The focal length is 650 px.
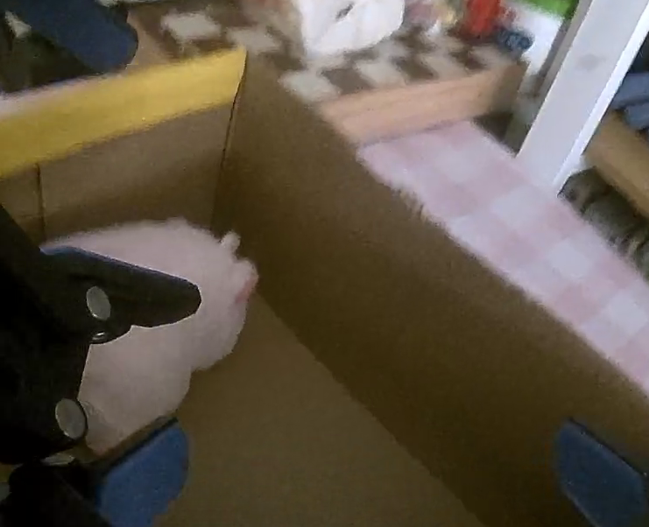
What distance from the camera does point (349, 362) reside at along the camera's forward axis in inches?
11.35

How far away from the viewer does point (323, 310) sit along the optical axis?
28.6cm

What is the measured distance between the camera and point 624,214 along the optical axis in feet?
1.605

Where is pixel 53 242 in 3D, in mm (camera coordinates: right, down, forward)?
(-111, -9, 251)

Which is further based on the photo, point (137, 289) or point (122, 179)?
point (122, 179)

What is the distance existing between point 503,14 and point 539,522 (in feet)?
1.376

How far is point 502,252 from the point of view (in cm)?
40.0

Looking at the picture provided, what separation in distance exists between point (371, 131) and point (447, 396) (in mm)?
235

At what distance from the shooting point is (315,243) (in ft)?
0.890

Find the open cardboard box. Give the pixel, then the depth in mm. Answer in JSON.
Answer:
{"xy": [391, 290], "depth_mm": 247}

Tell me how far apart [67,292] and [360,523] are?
7.43 inches

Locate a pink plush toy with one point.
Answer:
(213,323)

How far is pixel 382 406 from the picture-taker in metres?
0.283

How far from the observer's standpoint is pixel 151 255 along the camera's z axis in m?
0.239

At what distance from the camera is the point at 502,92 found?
509 millimetres

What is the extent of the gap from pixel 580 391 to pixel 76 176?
0.200 m

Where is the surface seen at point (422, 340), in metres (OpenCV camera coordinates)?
(0.037, 0.029, 0.244)

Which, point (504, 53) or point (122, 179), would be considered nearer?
point (122, 179)

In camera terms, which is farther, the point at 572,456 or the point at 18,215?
the point at 18,215
